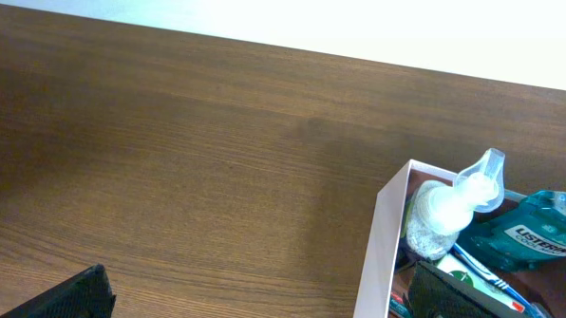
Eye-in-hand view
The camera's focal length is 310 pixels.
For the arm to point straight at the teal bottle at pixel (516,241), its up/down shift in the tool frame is 0.134 m down.
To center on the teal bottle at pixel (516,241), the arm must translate right.
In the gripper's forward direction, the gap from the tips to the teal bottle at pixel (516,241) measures 0.185 m.
